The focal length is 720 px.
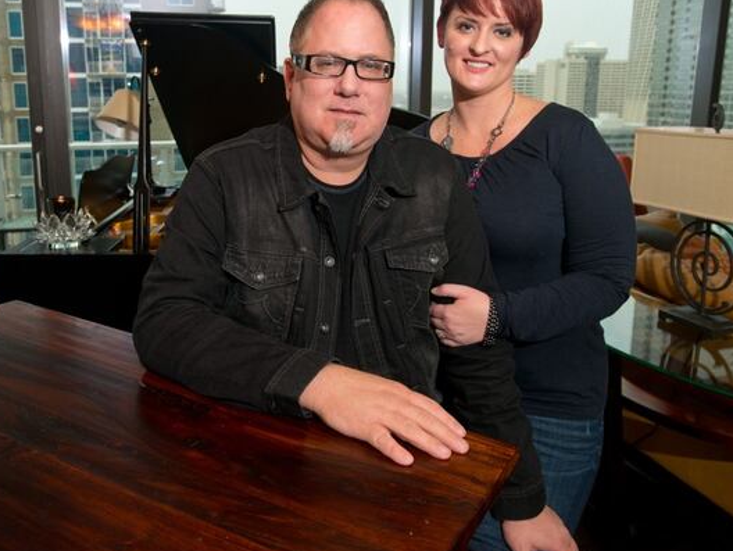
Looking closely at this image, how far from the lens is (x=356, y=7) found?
3.39ft

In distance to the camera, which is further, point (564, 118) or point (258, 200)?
point (564, 118)

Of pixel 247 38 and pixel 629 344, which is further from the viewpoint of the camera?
pixel 247 38

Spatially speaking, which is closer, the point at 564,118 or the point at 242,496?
the point at 242,496

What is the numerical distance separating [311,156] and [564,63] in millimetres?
4689

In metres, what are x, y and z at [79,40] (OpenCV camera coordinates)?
(-1.75, -1.43, 4.36)

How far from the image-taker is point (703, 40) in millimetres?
5634

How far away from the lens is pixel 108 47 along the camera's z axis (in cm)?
442

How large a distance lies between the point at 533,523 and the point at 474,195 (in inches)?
23.2

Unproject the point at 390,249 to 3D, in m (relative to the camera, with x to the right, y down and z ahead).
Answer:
(0.04, -0.04, 1.09)

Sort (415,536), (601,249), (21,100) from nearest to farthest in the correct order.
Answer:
(415,536), (601,249), (21,100)

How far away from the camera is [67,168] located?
14.5 feet

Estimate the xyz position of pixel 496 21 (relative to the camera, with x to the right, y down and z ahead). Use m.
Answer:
(0.24, -0.48, 1.36)

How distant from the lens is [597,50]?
5.40 meters

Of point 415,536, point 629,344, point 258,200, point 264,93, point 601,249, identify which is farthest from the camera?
point 264,93

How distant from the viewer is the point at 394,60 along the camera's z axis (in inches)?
42.4

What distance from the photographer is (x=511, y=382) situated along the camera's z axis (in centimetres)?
121

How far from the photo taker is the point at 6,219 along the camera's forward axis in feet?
15.0

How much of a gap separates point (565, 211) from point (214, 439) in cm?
81

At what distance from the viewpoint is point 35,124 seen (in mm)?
4300

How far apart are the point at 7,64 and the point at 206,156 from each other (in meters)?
3.87

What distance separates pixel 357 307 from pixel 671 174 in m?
1.42

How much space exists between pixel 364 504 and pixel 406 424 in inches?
5.7
